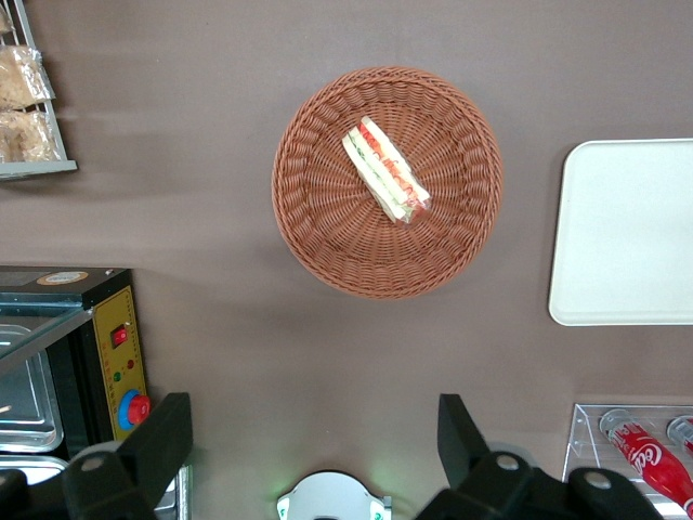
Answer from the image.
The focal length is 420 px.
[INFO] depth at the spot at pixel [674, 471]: 0.560 m
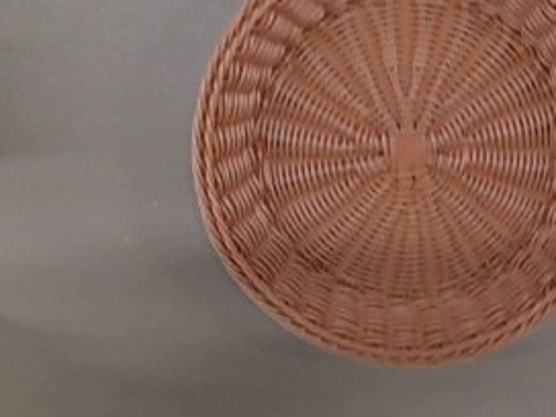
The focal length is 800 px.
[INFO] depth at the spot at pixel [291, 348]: 0.616 m
